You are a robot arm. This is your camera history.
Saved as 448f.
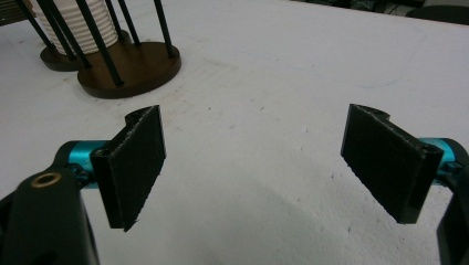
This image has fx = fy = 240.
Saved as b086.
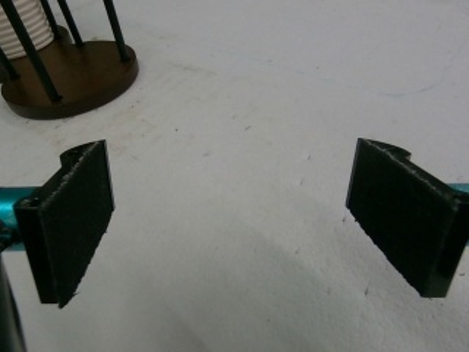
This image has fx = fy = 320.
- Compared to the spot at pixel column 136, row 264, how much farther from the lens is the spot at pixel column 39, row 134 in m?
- Estimated 0.069 m.
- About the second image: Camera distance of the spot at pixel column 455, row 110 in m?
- 0.200 m.
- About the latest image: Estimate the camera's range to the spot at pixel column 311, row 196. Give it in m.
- It's roughly 0.158 m from the lens.
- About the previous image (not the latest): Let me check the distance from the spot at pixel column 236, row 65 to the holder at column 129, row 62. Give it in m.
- About 0.115 m, straight-line.
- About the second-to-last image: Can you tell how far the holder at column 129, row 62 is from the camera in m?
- Somewhere near 0.259 m.
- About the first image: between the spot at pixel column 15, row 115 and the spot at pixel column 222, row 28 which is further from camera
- It's the spot at pixel column 222, row 28.
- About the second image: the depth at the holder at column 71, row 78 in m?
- It's about 0.234 m away.
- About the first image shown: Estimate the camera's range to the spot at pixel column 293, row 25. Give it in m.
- It's about 0.329 m away.
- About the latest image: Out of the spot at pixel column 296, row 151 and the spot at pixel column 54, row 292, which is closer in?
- The spot at pixel column 54, row 292, by the look of it.
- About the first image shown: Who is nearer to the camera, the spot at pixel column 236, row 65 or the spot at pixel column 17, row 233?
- The spot at pixel column 17, row 233.
